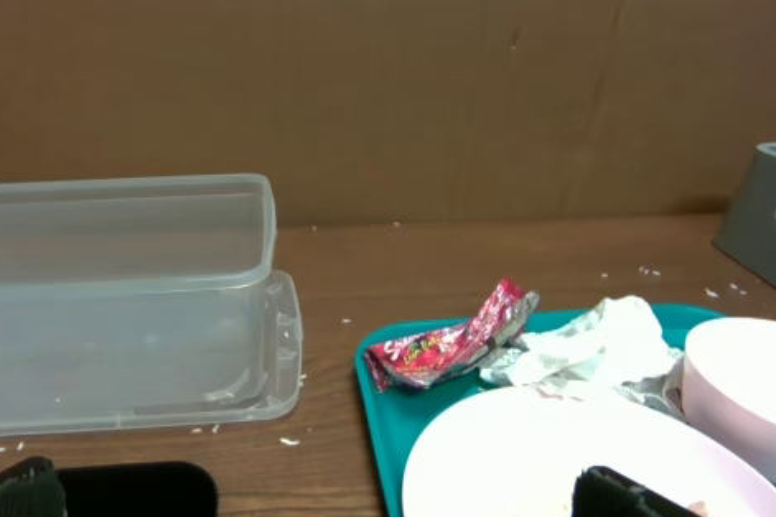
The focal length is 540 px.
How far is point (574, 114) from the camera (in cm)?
56.9
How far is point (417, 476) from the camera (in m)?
0.280
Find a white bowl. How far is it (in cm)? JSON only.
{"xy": [763, 389], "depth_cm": 34.9}
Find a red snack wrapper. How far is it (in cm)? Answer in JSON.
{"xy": [414, 361], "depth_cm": 36.5}
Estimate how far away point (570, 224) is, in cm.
61.3
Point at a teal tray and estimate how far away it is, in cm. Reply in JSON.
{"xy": [401, 410], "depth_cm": 34.7}
